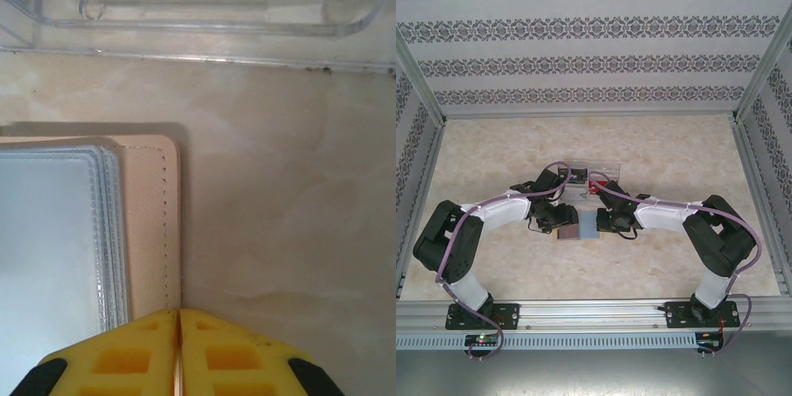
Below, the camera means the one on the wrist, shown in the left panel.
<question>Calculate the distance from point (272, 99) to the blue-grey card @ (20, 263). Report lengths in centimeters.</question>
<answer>8.7 cm.</answer>
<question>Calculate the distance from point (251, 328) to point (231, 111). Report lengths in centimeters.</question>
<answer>5.8 cm.</answer>
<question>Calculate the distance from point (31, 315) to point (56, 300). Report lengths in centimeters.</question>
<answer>1.2 cm.</answer>
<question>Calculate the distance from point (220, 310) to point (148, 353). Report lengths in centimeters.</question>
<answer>2.8 cm.</answer>
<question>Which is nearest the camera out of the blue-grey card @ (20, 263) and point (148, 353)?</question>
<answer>Point (148, 353).</answer>
